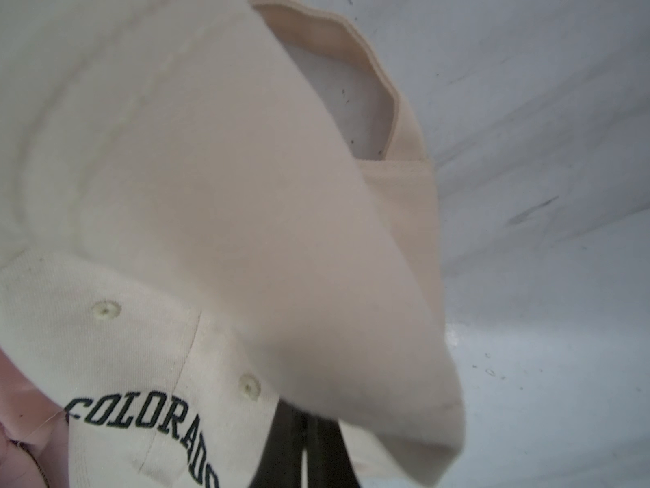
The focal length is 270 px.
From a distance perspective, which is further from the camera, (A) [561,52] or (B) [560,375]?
(B) [560,375]

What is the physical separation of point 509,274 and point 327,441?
8.8cm

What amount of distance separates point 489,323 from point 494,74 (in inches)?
3.34

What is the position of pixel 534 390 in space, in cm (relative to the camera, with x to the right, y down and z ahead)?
(8.3, 5.5, 11.6)

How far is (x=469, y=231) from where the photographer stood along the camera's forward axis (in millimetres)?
109

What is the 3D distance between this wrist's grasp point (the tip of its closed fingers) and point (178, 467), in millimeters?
79

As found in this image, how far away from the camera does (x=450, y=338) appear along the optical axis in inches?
4.66

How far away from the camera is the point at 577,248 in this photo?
0.340ft

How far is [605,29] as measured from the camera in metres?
0.09

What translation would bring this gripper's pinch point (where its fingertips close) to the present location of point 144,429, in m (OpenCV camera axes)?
(-0.072, 0.025, 0.018)

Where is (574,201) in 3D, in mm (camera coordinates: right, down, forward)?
(85, -13, 101)

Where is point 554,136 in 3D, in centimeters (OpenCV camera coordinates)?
(7.6, -3.3, 9.8)

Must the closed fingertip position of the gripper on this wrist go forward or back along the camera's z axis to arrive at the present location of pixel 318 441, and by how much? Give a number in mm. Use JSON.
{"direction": "back", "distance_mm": 26}

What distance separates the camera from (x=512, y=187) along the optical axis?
0.10 metres

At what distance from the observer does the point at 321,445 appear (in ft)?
0.22

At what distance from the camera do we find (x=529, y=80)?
9.5 centimetres

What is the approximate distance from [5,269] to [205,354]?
0.08 m

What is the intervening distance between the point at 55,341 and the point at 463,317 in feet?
0.53

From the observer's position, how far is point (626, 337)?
0.350 feet

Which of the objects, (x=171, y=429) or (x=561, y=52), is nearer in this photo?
(x=561, y=52)

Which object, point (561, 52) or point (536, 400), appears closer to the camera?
point (561, 52)

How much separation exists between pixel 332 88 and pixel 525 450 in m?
0.16

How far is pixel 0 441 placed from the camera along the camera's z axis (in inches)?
5.47

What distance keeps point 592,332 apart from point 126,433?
0.19 meters

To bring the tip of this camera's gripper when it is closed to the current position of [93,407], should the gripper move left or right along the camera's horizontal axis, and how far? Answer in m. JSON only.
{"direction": "left", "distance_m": 0.090}
